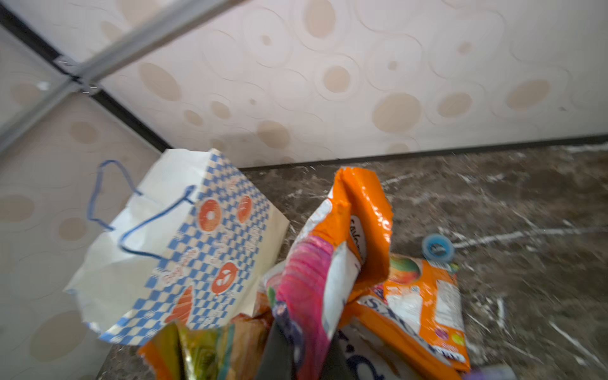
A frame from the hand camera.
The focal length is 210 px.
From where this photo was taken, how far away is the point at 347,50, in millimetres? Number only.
400
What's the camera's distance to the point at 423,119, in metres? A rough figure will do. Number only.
0.48
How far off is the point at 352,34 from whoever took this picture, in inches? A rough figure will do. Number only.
15
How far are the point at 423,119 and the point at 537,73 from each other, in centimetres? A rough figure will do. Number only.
18
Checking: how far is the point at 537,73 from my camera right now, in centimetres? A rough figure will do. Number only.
36
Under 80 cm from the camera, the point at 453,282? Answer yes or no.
Yes.
